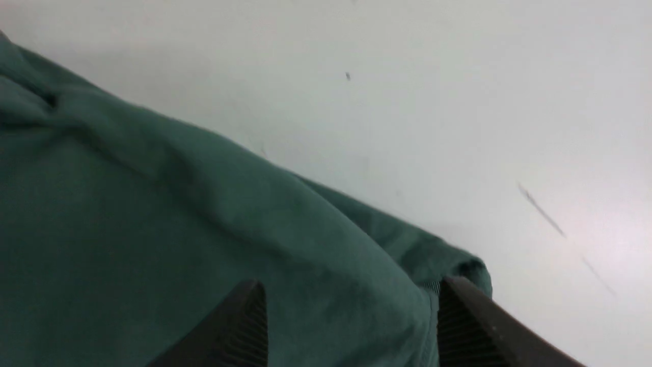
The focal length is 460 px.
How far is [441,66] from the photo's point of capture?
0.279 m

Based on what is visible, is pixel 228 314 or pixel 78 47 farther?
pixel 78 47

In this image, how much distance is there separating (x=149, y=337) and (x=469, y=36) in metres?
0.258

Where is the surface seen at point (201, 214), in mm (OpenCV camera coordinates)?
(-77, 13, 264)

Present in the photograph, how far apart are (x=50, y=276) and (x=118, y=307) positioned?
0.042 metres

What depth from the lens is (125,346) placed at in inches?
10.46

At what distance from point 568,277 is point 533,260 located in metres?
0.022

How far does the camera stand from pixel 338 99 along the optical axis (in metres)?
0.278

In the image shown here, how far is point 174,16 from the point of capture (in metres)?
0.285

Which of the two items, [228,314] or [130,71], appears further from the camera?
[130,71]

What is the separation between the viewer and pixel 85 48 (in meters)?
0.283

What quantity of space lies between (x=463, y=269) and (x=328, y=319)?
0.081m

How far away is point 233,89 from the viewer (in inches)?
11.02

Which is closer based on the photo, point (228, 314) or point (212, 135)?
point (228, 314)

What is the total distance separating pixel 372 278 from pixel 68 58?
22.6 centimetres

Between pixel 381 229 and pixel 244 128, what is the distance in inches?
4.00

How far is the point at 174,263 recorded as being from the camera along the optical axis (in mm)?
267

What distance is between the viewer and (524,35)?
28.1 centimetres

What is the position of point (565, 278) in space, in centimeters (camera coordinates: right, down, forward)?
(13.2, 4.9, 26.6)

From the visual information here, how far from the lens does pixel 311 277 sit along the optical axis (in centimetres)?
25.9

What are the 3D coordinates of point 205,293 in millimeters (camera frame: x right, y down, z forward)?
(-75, 58, 264)
